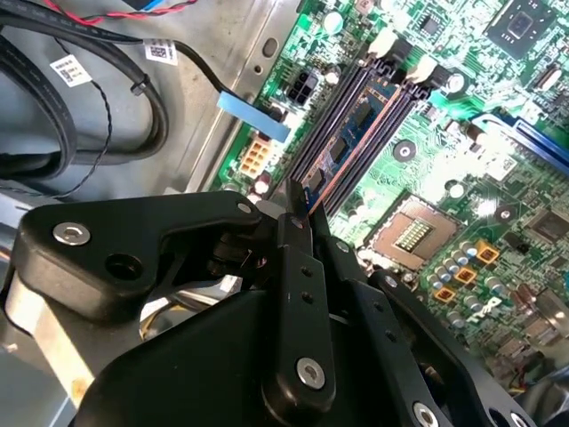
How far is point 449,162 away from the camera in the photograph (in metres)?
0.188

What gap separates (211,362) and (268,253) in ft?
0.157

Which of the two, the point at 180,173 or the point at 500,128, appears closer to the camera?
the point at 500,128

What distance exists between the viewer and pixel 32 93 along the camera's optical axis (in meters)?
0.149

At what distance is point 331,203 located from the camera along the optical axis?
7.65 inches

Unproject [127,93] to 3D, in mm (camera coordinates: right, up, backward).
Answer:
(-83, 64, -186)

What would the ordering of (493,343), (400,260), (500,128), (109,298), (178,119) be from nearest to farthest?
1. (109,298)
2. (500,128)
3. (178,119)
4. (400,260)
5. (493,343)

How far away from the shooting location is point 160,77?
0.182 m

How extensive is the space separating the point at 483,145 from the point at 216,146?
0.143 meters

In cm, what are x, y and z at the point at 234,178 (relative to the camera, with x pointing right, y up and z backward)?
(-2.7, 1.9, -19.2)

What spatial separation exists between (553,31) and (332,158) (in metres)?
0.118

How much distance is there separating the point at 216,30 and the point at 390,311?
153 millimetres

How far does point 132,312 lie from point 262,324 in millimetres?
27

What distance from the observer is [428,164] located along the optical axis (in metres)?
0.189

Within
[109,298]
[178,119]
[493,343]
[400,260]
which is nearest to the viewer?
[109,298]

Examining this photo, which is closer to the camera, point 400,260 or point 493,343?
point 400,260

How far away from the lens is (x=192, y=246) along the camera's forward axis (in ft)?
0.316

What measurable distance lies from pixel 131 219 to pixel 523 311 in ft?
0.865

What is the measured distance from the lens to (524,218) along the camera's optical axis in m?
0.204

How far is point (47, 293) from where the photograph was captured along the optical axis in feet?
0.211

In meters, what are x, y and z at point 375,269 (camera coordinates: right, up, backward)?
(0.058, -0.035, -0.220)

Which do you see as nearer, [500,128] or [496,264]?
[500,128]

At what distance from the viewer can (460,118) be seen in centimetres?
17.7
